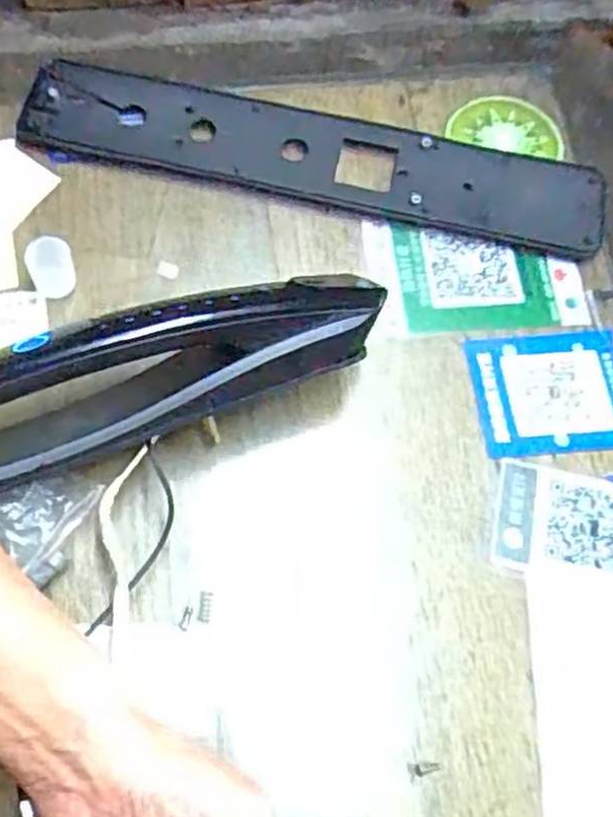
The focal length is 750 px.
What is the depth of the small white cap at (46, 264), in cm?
48.7
